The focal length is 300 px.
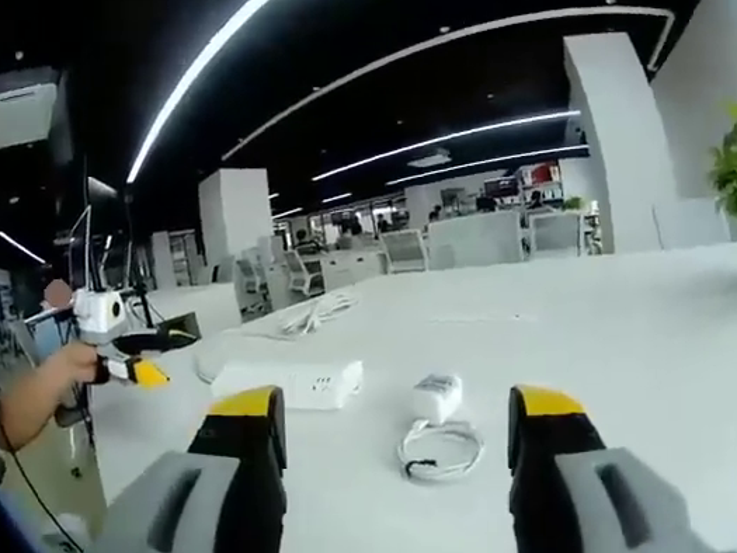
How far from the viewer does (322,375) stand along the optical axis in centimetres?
34.7

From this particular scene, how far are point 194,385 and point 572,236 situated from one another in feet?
7.96

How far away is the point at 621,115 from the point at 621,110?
5.5cm

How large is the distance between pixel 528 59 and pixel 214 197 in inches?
174.35

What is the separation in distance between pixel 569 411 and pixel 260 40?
2.97 metres

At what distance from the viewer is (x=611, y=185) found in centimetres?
175.1

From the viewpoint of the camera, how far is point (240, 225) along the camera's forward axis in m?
3.85

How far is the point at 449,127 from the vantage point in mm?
4089

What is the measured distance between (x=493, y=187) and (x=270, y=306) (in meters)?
3.80

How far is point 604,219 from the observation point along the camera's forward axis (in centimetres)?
203.8

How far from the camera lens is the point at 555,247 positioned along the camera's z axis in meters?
1.99

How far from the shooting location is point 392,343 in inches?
19.66

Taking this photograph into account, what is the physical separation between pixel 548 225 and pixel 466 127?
281.1 centimetres

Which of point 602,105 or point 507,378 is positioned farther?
point 602,105

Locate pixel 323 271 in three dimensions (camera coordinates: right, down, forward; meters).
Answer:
(-0.493, -0.052, 3.230)

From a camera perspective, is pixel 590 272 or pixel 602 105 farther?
pixel 602 105

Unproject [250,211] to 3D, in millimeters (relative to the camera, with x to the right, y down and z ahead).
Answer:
(-1722, -924, 3990)

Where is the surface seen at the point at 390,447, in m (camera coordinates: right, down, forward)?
(0.017, 0.155, 0.238)

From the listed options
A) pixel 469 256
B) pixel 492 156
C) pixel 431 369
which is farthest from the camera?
pixel 492 156

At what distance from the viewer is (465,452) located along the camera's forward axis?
0.20m

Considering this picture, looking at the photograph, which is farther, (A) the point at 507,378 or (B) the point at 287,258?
(B) the point at 287,258

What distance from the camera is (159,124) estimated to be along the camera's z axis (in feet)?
7.50

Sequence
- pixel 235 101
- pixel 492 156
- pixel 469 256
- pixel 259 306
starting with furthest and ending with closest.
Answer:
pixel 492 156
pixel 259 306
pixel 235 101
pixel 469 256
